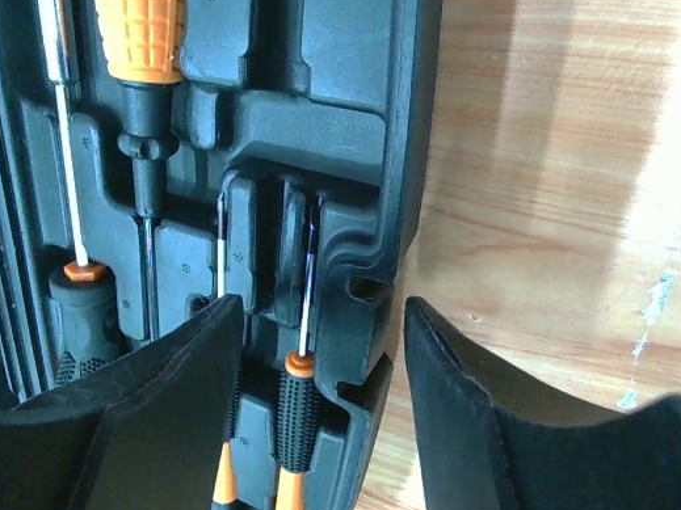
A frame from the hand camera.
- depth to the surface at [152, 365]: 9.3cm.
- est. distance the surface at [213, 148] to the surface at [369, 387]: 8.0cm.
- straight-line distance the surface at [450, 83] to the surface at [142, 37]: 7.8cm.
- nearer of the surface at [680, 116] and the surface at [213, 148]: The surface at [680, 116].
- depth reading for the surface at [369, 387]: 14.7cm.
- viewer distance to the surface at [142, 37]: 12.3cm.
